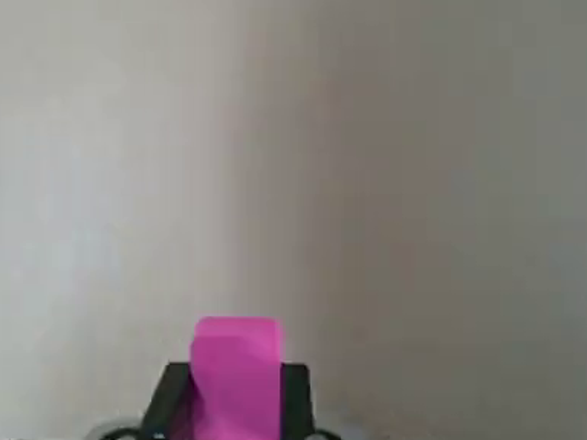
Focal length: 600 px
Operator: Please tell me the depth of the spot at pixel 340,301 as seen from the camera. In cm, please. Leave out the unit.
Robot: 29.7
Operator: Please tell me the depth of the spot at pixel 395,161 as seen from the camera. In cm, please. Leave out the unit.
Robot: 27.9
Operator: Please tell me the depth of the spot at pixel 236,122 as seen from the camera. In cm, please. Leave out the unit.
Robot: 27.4
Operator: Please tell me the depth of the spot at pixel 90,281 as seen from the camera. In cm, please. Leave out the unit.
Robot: 29.3
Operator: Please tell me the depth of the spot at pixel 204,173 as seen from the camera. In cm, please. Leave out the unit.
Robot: 28.0
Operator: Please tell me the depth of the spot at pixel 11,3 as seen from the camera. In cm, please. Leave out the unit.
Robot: 25.9
